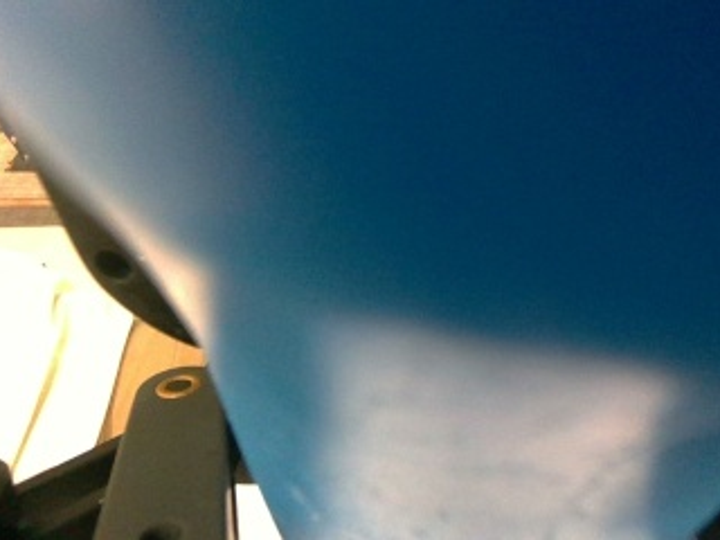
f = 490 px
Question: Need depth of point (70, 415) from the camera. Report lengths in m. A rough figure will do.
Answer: 0.31m

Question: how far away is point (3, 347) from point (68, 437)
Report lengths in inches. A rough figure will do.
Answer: 3in

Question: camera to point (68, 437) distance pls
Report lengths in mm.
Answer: 300mm

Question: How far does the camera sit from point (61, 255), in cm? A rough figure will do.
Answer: 121cm

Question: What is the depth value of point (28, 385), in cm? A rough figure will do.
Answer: 31cm

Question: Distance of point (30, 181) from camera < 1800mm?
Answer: Yes

